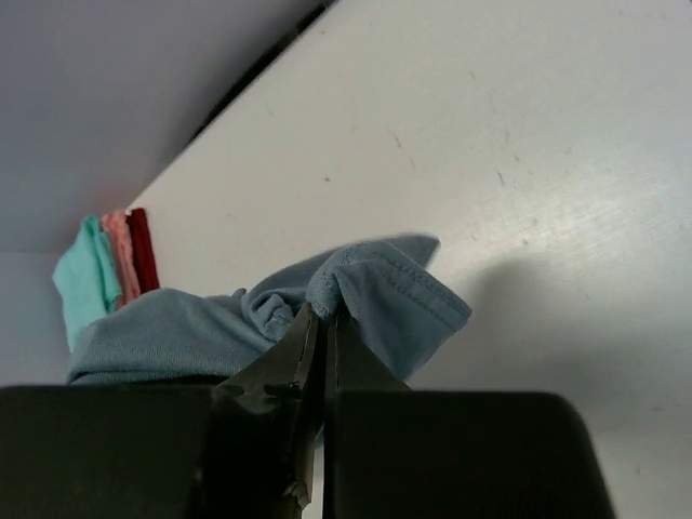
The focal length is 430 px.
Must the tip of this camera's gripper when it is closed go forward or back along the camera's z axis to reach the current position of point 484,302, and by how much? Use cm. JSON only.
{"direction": "forward", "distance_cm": 28.2}

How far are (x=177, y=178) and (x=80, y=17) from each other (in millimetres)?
302

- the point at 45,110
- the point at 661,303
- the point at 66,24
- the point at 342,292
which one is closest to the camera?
the point at 342,292

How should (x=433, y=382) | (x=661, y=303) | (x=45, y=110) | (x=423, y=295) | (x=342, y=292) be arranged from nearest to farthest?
1. (x=342, y=292)
2. (x=423, y=295)
3. (x=661, y=303)
4. (x=433, y=382)
5. (x=45, y=110)

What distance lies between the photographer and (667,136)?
1.129ft

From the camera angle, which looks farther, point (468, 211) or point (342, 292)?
point (468, 211)

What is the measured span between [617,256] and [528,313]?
91mm

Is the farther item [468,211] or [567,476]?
[468,211]

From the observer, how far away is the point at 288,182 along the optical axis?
60.7 cm

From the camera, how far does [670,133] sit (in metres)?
0.343

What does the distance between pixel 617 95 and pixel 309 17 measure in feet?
1.424

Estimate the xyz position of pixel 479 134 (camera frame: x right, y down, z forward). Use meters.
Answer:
(0.139, -0.137, 0.441)

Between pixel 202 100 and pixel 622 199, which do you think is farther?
pixel 202 100

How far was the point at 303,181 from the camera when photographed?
58.9 cm

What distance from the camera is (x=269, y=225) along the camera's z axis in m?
0.628

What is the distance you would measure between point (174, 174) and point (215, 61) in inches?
9.20

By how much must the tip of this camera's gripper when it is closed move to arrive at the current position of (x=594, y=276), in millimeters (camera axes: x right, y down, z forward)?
(226, -8, 223)

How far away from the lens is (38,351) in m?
0.876

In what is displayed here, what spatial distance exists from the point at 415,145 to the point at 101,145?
0.565 metres

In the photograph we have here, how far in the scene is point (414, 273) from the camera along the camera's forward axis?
156 millimetres

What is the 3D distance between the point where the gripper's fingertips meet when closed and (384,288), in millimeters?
22

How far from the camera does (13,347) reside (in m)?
0.847

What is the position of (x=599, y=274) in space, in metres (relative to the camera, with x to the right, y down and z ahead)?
(0.223, 0.007, 0.370)

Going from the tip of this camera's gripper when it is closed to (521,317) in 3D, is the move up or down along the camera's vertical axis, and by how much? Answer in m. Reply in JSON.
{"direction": "down", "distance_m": 0.033}

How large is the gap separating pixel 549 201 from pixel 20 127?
74.8 cm

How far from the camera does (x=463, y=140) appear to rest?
45.1cm

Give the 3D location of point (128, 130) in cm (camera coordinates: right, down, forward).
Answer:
(-37.4, -23.3, 71.9)
